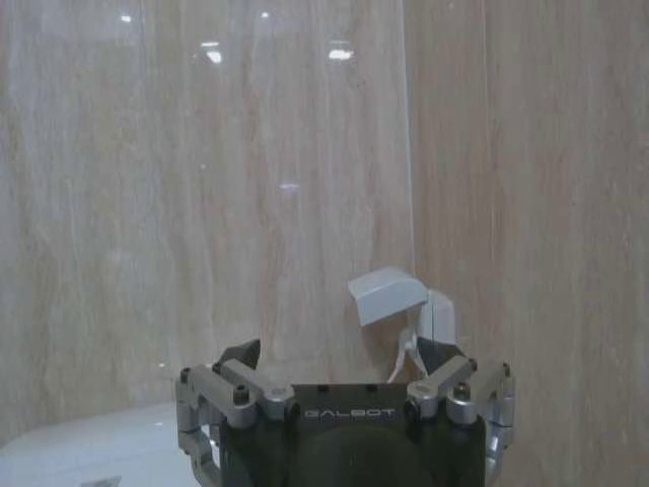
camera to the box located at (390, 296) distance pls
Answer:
48.2 cm
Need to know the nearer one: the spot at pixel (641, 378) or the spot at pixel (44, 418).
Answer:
the spot at pixel (641, 378)
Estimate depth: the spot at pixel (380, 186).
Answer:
60.5 cm
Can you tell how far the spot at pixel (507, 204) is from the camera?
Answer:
36.9 cm
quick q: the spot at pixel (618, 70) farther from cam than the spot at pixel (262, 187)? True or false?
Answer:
false
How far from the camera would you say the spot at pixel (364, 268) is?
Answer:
60.4 cm
